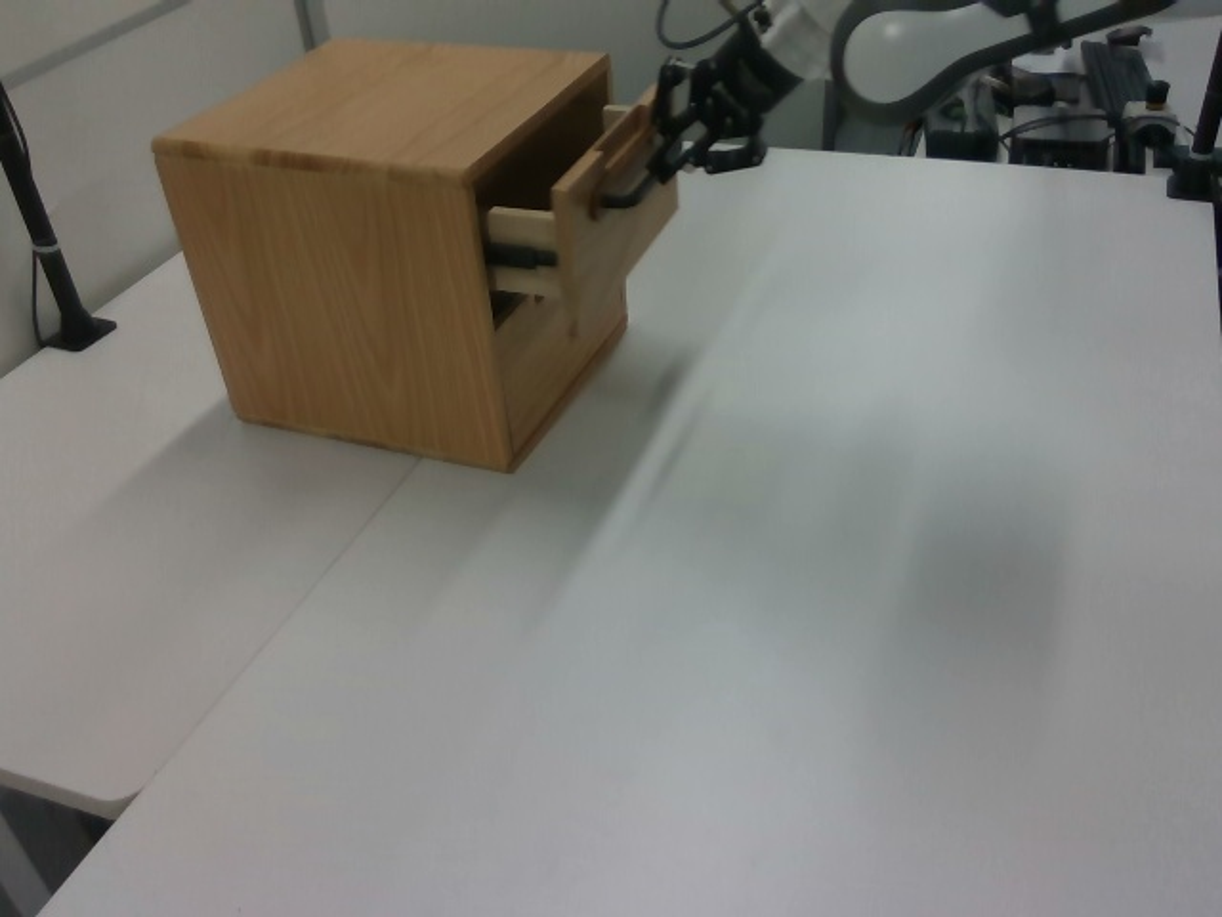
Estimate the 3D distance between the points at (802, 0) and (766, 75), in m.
0.073
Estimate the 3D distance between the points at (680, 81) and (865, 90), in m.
0.246
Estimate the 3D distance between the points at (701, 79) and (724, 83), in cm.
3.6
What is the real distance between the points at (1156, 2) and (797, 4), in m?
0.288
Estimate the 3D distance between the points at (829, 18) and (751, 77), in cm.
8.8
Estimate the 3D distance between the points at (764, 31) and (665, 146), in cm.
16.3
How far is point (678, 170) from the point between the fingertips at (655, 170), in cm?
2.7
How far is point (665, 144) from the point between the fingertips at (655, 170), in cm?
3.6
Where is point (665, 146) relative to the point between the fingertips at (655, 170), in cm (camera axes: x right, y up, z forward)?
0.8, 1.6, -3.3
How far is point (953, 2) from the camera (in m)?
0.856
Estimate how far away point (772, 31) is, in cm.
100.3
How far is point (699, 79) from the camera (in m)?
1.079
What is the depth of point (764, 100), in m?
1.052
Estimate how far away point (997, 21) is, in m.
0.847
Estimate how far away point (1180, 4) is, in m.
0.822
